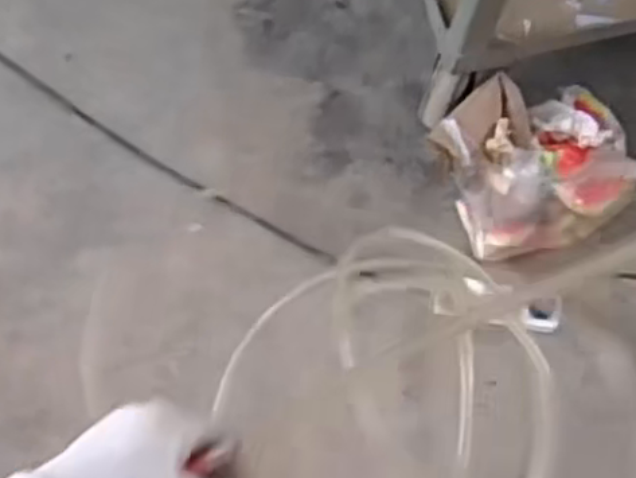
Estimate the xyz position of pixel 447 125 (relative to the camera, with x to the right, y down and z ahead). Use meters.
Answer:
(0.181, -0.159, 1.304)

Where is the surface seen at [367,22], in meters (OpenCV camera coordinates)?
(0.081, -0.354, 1.511)

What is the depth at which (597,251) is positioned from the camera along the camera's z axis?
1.489 m

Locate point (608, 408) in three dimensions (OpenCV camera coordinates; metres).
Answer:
(0.426, 0.249, 1.382)

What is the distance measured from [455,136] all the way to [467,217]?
151 millimetres

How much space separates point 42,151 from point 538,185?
0.759 metres

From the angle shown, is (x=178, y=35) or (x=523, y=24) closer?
(x=523, y=24)

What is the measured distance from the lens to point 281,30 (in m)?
1.501

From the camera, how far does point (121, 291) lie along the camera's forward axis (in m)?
1.448

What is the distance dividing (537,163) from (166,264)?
58.1cm

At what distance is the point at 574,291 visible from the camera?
4.686 ft

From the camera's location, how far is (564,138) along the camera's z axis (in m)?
1.381

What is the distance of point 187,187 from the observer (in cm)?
144.5

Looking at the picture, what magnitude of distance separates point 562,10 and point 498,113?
0.545ft

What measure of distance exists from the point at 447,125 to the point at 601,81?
461 millimetres

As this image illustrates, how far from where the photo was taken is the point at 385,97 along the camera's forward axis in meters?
1.483

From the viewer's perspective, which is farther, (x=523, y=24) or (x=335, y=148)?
(x=335, y=148)

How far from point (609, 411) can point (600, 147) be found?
386 mm

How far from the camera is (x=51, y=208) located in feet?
4.720

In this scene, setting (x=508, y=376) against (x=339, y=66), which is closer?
(x=508, y=376)

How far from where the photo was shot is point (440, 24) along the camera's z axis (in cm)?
132.4
